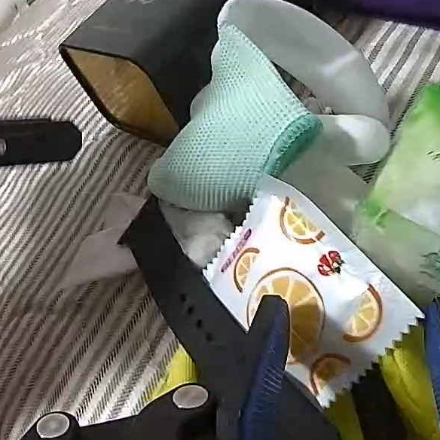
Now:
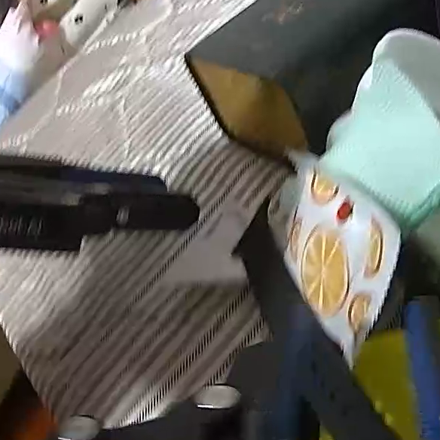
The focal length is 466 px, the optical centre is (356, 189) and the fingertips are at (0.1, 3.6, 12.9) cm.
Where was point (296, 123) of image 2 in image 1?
[159, 99]
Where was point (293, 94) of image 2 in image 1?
[152, 71]
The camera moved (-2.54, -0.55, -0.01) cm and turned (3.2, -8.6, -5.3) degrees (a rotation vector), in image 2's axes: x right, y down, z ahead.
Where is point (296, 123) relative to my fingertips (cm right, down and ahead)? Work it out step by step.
Same point in image 1: (159, 99)
Lens distortion: too large to triangulate
Depth by eye ≈ 19.1 cm
Right of the camera = (x - centre x) · depth / focal length = (296 - 356) · 19.1 / 466 = -2.5 cm
Down from the camera = (y - centre y) · depth / focal length = (123 - 189) · 19.1 / 466 = -2.7 cm
Offset = (right, down, depth) - fingertips = (-2.5, -2.7, 19.1) - (0.1, 3.6, 12.9) = (-2.6, -6.3, 6.2) cm
Between the fingers? no
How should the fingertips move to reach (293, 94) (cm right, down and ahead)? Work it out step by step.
Same point in image 1: (152, 71)
Lens distortion: too large to triangulate
Depth by eye ≈ 18.0 cm
Right of the camera = (x - centre x) · depth / focal length = (293 - 356) · 18.0 / 466 = -2.4 cm
Down from the camera = (y - centre y) · depth / focal length = (94 - 189) · 18.0 / 466 = -3.7 cm
Offset = (right, down, depth) - fingertips = (-2.4, -3.7, 18.0) - (0.1, 3.6, 12.9) = (-2.5, -7.3, 5.1) cm
Between the fingers? no
